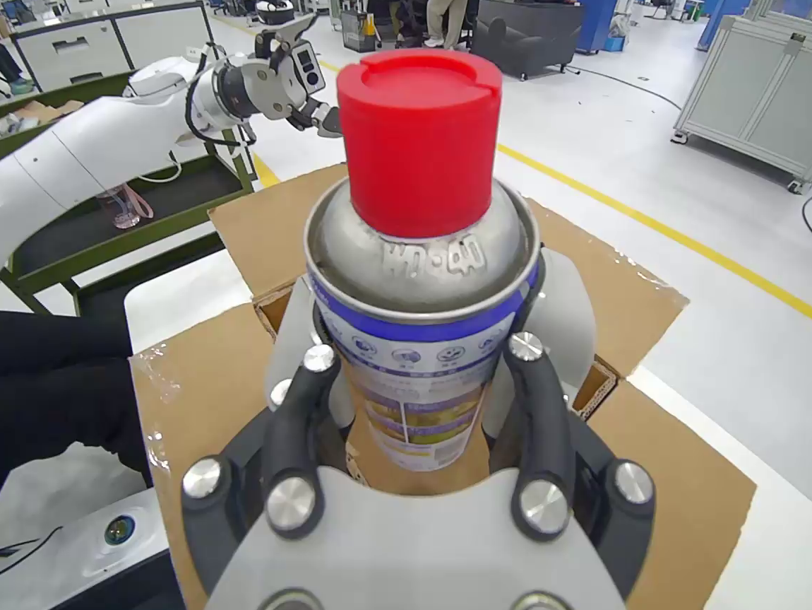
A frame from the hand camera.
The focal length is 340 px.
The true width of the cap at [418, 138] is 3.0 cm.
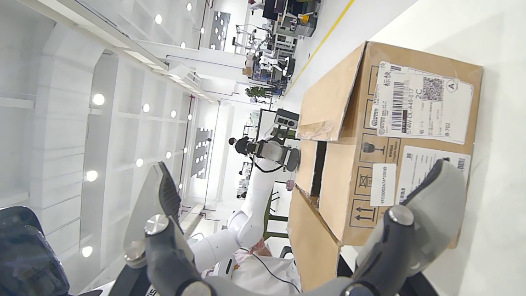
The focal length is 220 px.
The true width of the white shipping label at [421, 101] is 7.9 cm.
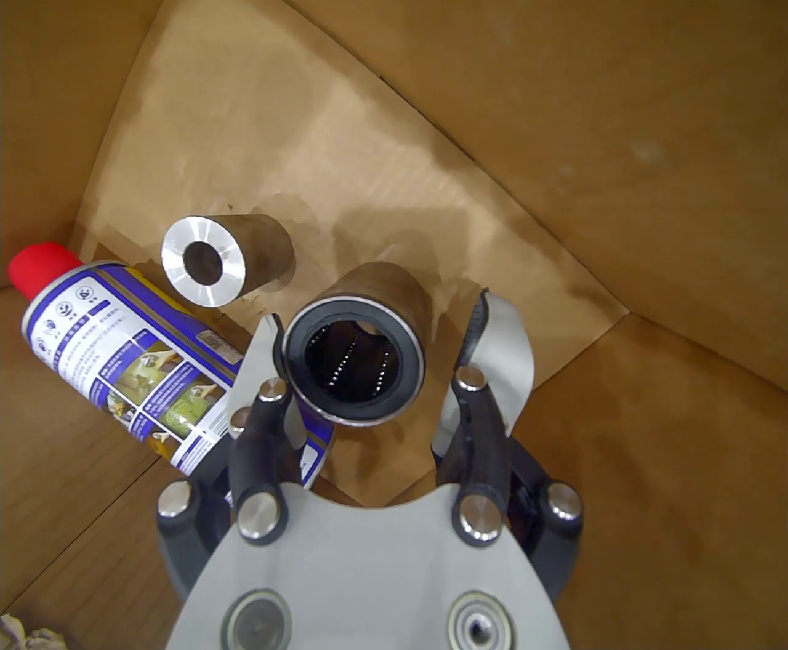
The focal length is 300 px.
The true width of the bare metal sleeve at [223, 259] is 3.7 cm.
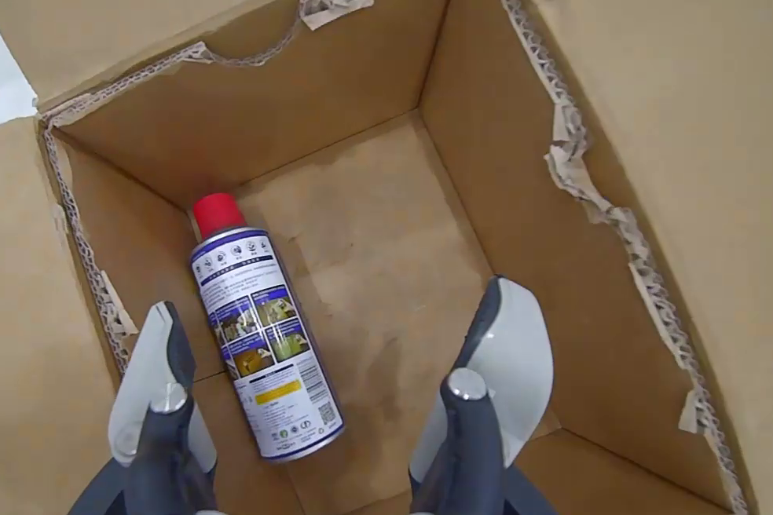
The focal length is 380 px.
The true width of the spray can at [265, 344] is 6.0 cm.
